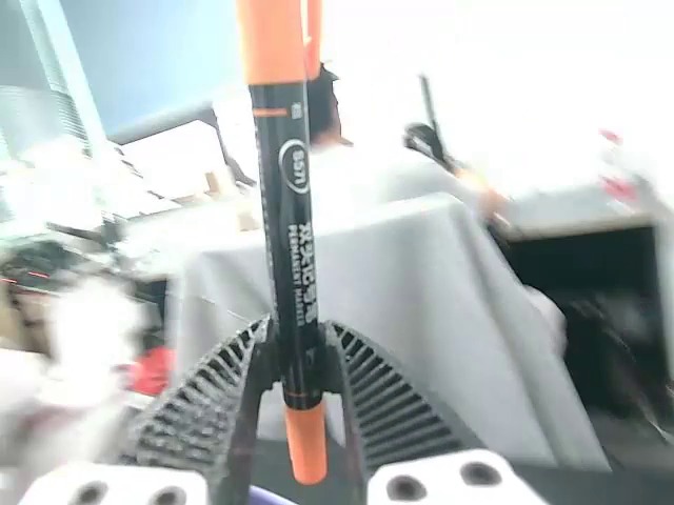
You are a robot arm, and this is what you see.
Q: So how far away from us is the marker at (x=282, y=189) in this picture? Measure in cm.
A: About 10.5 cm.
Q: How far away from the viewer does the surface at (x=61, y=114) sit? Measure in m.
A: It's roughly 2.579 m from the lens.
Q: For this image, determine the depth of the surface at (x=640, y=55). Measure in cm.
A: Roughly 141.8 cm from the viewpoint.
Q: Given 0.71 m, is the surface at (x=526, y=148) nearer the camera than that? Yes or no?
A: No.
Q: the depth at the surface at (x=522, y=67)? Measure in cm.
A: Roughly 164.2 cm from the viewpoint.
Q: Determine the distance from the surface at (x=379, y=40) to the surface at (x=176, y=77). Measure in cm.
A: Straight line: 104.6 cm.
